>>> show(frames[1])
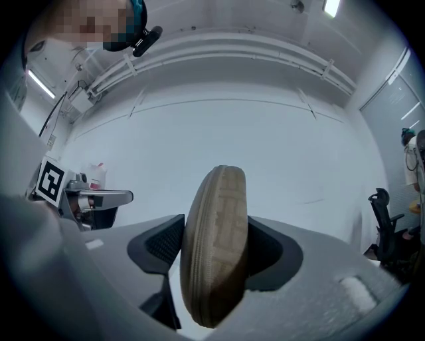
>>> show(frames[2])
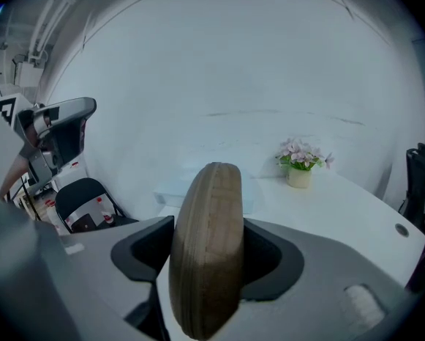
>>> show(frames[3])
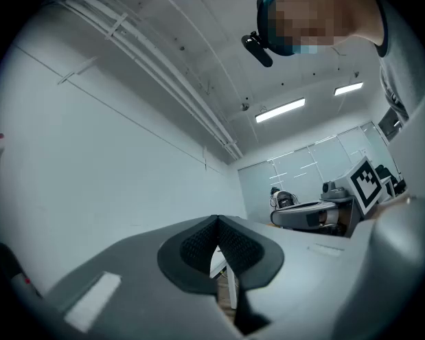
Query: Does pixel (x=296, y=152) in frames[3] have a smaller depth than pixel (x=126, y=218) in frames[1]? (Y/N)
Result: N
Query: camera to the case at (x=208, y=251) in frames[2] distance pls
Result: 5.6 centimetres
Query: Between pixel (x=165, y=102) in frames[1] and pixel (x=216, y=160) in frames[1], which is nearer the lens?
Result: Pixel (x=216, y=160) in frames[1]
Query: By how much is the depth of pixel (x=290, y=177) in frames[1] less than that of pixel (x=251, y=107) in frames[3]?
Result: 161.0 centimetres
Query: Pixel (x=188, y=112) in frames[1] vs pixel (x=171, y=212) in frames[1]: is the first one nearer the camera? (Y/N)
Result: N
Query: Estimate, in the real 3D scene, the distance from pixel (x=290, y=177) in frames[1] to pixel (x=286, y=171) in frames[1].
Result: 6.4 centimetres
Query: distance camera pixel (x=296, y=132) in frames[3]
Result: 234.1 centimetres
